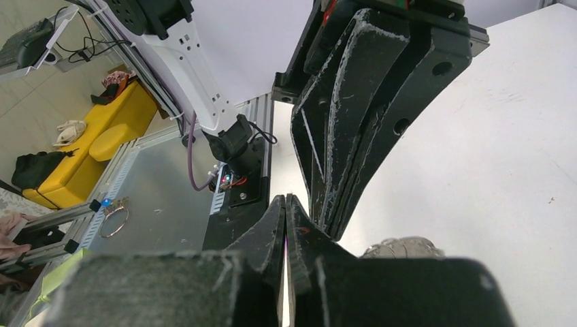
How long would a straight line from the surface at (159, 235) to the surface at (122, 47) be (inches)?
about 18.7 inches

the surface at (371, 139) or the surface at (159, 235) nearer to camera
the surface at (371, 139)

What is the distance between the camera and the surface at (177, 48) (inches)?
about 16.9 inches

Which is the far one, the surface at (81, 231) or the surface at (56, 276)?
the surface at (81, 231)

